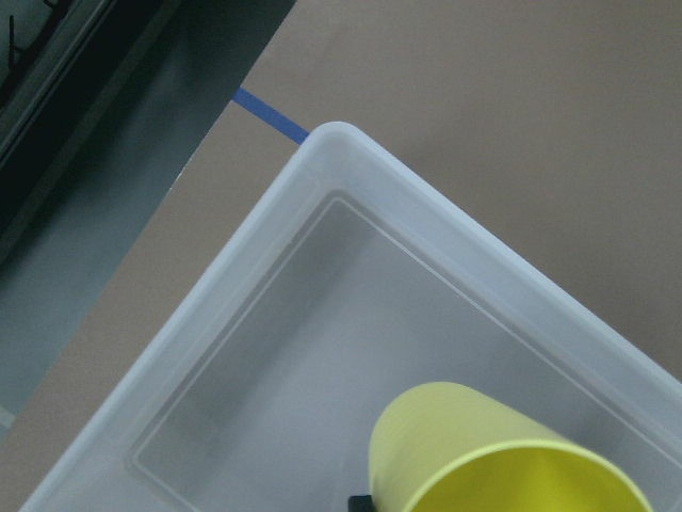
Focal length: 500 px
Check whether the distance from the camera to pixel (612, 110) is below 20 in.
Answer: Yes.
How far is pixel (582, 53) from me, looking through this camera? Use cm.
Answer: Approximately 31.8 cm.
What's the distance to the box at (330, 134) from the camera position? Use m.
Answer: Approximately 0.214 m.
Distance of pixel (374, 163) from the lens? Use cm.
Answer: Approximately 22.8 cm.
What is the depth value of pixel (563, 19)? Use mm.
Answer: Approximately 318 mm.
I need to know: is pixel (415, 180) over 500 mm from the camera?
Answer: No.
